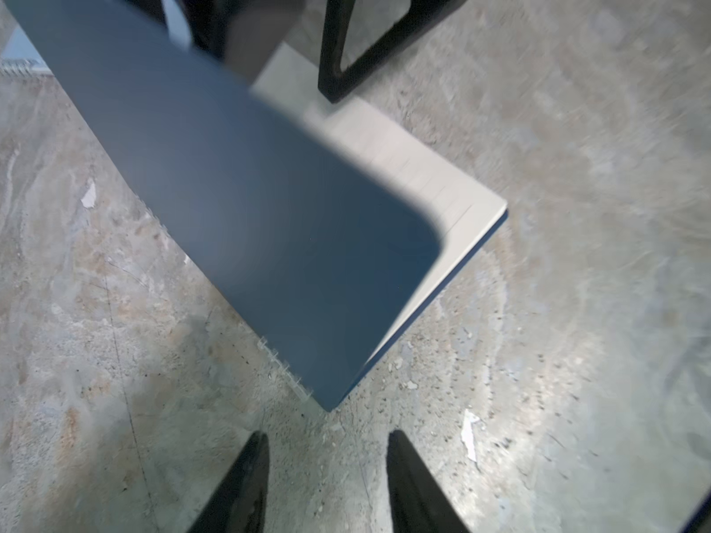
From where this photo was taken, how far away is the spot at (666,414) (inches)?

Roughly 6.0 in from the viewpoint.

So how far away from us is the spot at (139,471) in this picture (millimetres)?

Somewhere near 178 mm.

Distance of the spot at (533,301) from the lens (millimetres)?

Around 169 mm.

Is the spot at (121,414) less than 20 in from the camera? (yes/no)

Yes.

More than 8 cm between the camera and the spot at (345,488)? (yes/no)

Yes.

